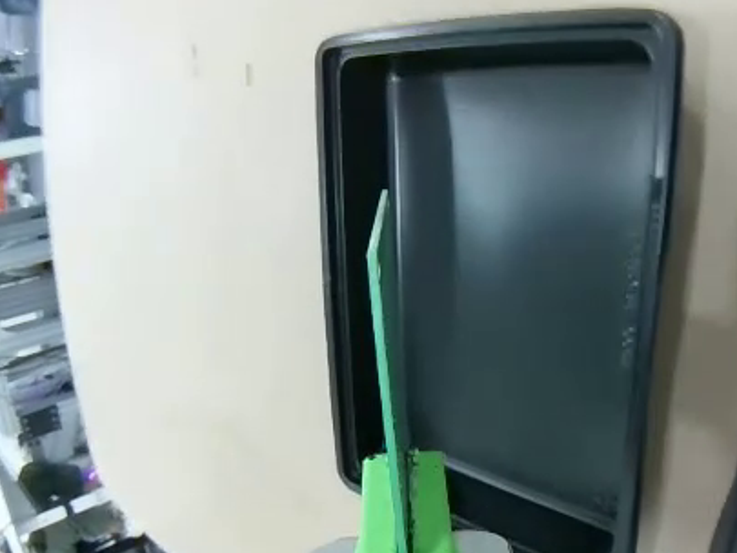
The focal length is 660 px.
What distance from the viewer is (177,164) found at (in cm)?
39.5

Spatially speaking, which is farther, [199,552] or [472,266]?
[199,552]

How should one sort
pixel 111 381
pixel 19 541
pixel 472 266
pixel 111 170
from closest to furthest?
1. pixel 472 266
2. pixel 111 170
3. pixel 111 381
4. pixel 19 541

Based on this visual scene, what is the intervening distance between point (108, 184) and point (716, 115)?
43.3 centimetres

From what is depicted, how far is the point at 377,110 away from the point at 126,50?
26.3 centimetres

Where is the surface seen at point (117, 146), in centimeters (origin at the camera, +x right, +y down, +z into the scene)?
(-18.6, -9.7, 45.7)

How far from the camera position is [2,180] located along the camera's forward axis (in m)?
3.326

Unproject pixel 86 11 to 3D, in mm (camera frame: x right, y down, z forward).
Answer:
(-230, -214, 471)

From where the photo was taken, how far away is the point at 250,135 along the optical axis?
1.101 feet

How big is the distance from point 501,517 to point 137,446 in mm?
405

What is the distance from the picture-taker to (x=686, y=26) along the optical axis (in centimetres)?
17.2

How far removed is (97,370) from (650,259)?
539 mm

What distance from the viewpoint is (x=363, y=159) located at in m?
0.254

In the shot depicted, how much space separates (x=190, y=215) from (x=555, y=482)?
0.267m

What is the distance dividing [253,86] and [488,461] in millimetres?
215

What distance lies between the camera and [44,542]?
87.93 inches

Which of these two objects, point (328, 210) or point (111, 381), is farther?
point (111, 381)

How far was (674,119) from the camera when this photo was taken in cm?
15.2

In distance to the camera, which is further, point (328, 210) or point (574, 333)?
point (328, 210)

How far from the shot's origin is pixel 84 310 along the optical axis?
1.882 ft

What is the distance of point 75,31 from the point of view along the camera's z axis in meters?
0.492

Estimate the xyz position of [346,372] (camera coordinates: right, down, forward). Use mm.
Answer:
(-9, 39, 270)

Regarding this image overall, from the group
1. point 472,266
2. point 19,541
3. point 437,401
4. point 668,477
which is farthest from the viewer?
point 19,541
